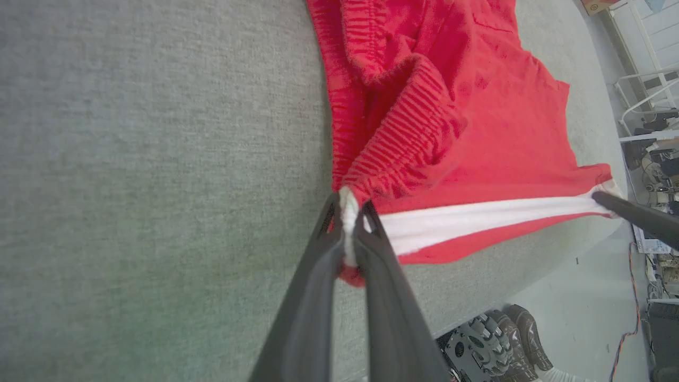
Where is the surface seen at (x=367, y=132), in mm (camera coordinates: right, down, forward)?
(16, -26, 137)

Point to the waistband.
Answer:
[408,132]

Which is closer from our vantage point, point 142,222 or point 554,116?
point 142,222

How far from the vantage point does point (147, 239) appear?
0.324 feet

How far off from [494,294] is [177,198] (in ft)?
0.75

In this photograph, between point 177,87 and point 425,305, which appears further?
point 425,305

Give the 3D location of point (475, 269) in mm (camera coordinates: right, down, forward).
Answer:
(105, 67, 195)

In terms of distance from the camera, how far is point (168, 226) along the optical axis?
10.2 centimetres

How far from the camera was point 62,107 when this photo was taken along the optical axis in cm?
8.8

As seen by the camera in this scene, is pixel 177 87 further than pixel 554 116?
No

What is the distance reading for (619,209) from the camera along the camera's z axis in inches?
9.53

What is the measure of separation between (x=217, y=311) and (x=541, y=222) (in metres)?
0.24

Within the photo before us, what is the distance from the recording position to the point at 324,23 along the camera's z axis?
14.0 centimetres

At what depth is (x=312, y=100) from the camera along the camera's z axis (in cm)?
13.5

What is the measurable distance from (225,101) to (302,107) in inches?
1.41

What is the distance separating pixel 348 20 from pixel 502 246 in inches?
8.24

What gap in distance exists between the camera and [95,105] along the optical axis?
0.09 m

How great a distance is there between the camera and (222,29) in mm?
117
